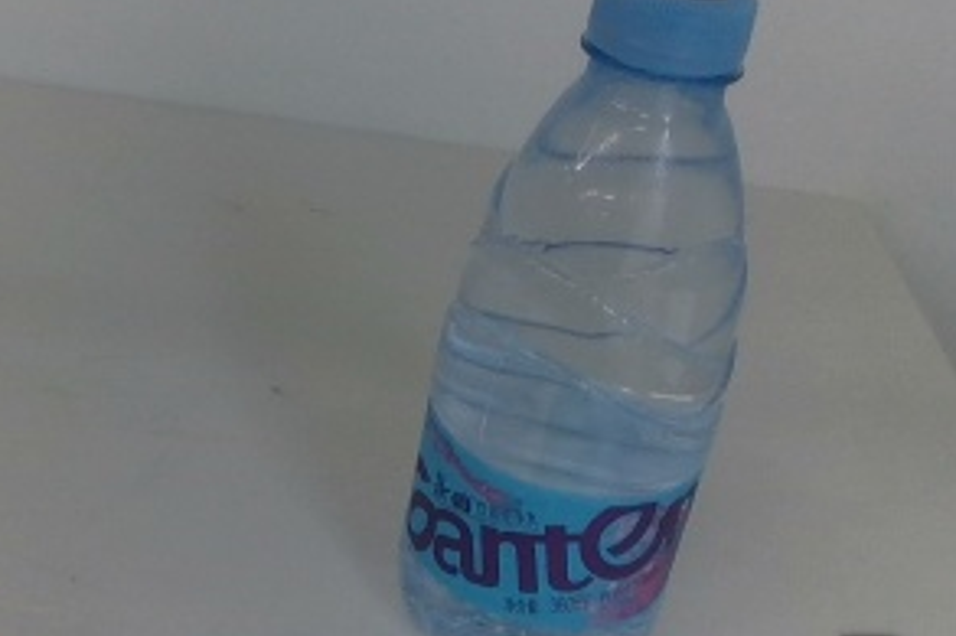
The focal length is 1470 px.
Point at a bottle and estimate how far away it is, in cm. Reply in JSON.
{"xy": [588, 334], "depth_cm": 30.0}
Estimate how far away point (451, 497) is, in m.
0.328
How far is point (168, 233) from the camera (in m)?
0.535
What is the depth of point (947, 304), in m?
0.655
